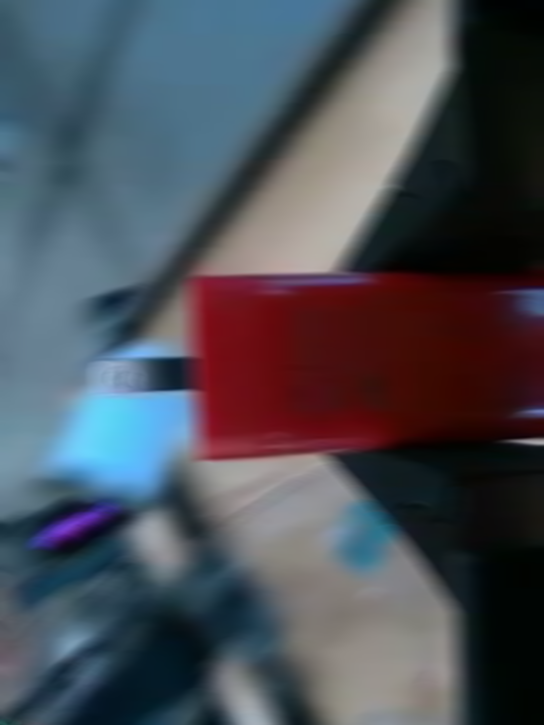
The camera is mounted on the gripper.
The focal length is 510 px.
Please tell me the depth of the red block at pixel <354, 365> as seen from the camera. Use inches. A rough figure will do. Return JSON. {"estimate_in": 3}
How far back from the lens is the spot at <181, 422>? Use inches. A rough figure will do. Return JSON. {"estimate_in": 20}
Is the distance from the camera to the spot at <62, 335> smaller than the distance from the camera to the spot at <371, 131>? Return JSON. {"estimate": false}
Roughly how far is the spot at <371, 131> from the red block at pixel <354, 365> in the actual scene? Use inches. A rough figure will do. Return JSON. {"estimate_in": 14}
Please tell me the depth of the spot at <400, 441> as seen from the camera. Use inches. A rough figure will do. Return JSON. {"estimate_in": 3}
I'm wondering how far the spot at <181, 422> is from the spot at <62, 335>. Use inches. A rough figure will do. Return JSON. {"estimate_in": 91}
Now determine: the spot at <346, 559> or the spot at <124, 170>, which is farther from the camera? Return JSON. {"estimate": "spot at <124, 170>"}
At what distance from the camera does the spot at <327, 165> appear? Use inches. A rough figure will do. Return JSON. {"estimate_in": 17}
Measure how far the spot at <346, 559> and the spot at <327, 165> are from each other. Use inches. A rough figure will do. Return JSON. {"estimate_in": 14}
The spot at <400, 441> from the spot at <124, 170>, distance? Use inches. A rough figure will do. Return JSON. {"estimate_in": 82}
